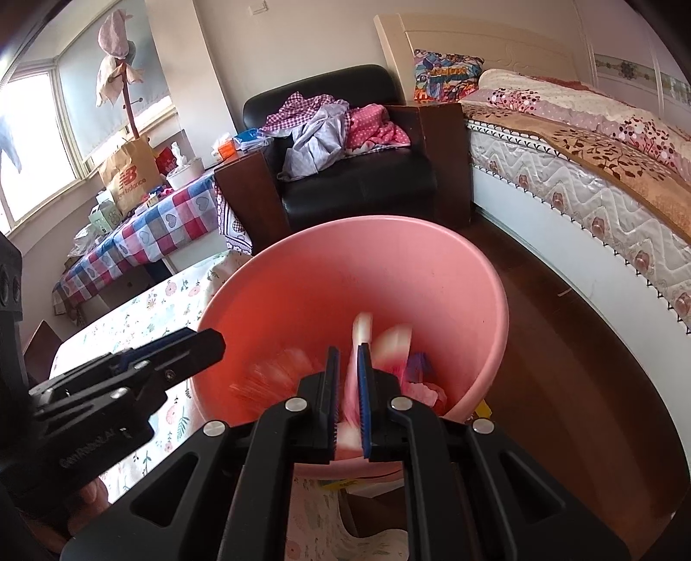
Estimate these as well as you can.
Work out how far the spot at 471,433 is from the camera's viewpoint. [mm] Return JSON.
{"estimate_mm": 63}
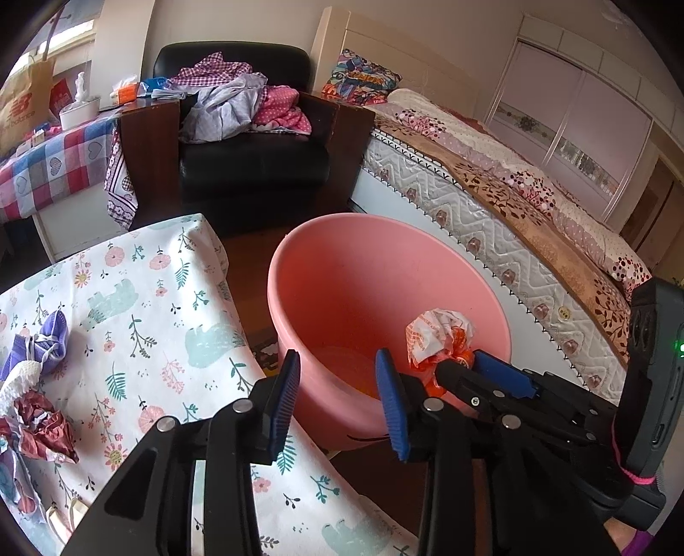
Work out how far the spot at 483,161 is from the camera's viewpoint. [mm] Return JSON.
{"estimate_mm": 854}
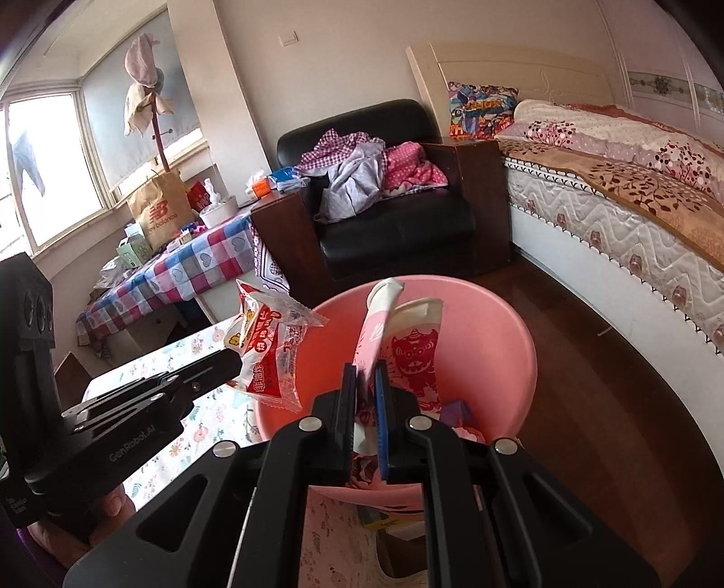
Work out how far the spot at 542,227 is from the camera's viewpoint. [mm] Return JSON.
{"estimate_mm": 795}
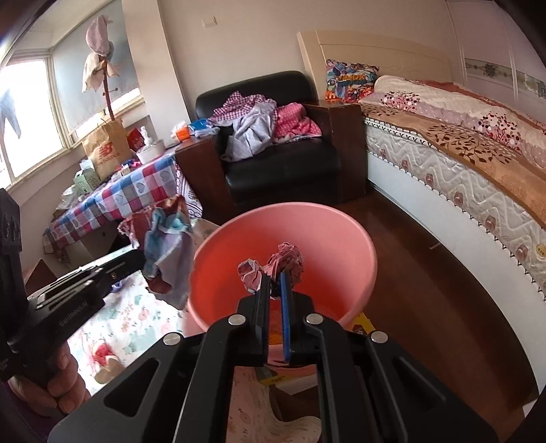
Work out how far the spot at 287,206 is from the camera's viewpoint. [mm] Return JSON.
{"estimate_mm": 313}
